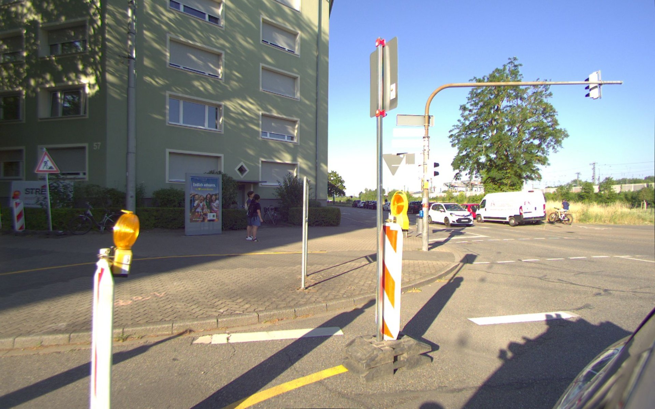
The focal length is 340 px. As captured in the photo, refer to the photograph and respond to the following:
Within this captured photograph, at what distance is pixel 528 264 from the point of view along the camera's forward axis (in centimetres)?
827

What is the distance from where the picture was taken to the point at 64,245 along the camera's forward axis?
1007cm

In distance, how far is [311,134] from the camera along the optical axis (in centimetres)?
2400

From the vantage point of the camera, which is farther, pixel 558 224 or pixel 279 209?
pixel 558 224

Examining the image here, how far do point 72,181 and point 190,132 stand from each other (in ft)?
19.1

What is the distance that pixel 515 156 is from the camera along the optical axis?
34294mm

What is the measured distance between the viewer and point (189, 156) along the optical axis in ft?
61.3

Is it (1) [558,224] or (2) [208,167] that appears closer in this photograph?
(2) [208,167]

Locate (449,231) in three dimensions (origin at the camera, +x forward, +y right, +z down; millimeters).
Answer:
(17033, 6348, 1510)

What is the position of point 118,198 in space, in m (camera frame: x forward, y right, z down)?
(13.74, -8.28, -0.08)

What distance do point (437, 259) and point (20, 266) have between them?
9548 millimetres

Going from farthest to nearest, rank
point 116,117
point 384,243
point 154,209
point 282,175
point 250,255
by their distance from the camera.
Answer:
point 282,175
point 116,117
point 154,209
point 384,243
point 250,255

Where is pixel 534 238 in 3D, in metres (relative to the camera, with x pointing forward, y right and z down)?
(13.58, 8.45, 1.47)

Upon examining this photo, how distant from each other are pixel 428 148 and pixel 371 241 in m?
3.81

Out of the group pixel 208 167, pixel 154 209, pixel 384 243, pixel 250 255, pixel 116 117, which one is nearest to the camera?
pixel 250 255

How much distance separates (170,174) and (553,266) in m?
17.1

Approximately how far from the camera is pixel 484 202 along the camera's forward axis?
92.9 feet

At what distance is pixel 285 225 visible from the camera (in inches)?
744

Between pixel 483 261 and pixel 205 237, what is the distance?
9.18 meters

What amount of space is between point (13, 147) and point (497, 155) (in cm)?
3703

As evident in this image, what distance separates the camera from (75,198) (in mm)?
13249

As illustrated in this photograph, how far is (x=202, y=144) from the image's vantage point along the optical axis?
18750 millimetres

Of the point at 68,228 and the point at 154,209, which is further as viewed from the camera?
the point at 154,209
